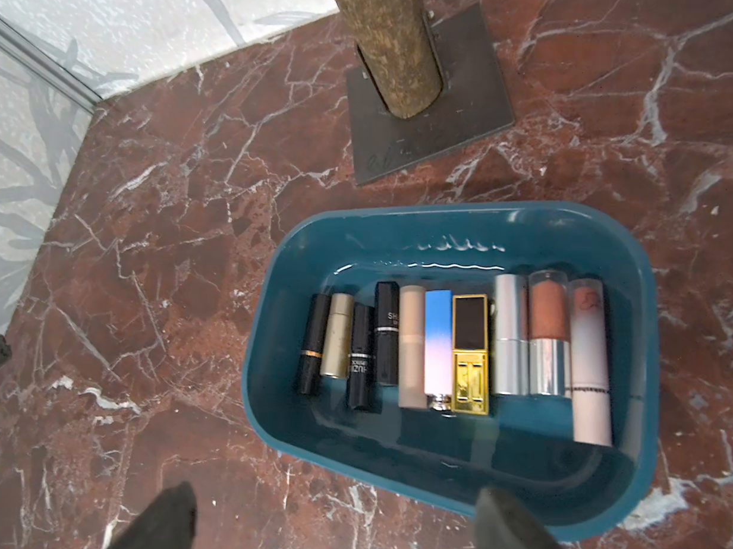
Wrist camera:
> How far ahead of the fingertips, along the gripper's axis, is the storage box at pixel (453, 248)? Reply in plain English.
Something like 21.6 cm.
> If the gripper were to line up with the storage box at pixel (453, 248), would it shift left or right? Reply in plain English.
Right, as far as I can tell.
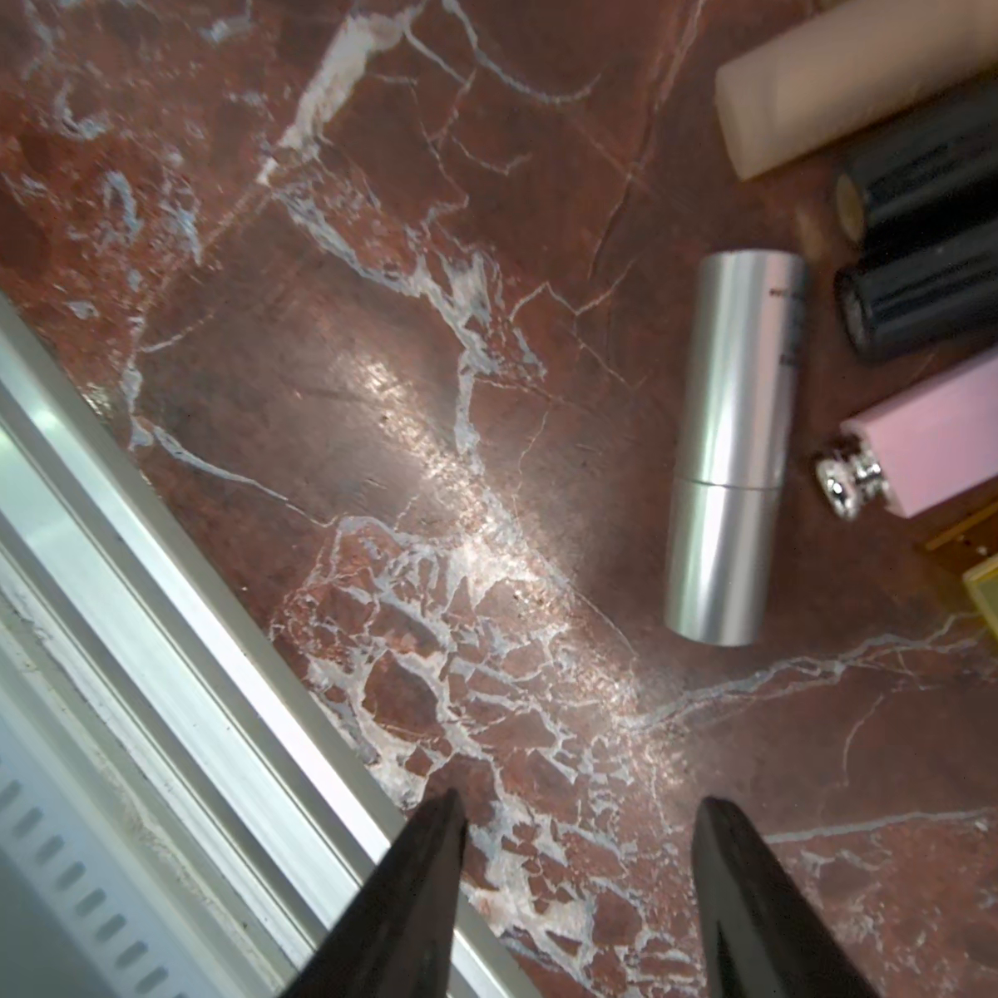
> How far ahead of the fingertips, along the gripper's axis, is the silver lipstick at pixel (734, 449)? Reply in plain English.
Something like 4.4 cm.
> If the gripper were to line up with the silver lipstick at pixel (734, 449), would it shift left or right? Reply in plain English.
Right, as far as I can tell.
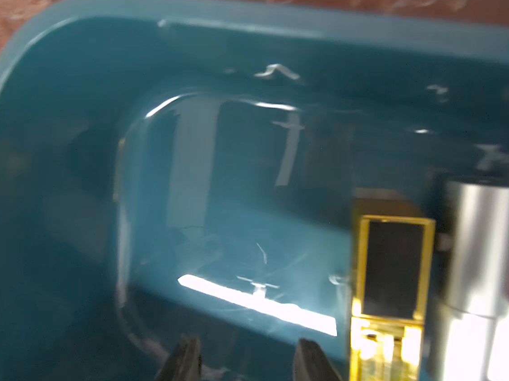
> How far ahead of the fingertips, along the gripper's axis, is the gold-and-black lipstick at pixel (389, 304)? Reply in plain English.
Something like 1.8 cm.
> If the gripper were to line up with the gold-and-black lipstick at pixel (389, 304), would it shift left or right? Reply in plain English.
Right, as far as I can tell.
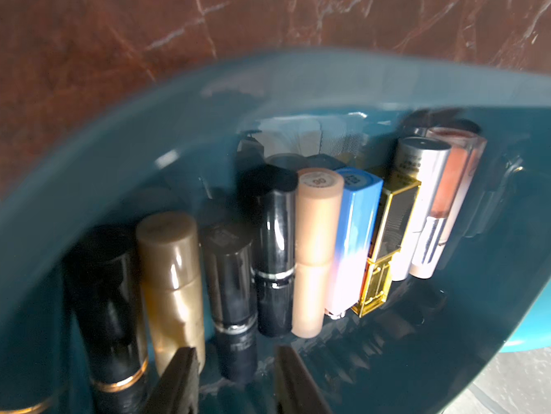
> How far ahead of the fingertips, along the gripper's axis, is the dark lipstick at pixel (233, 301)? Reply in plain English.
Something like 2.0 cm.
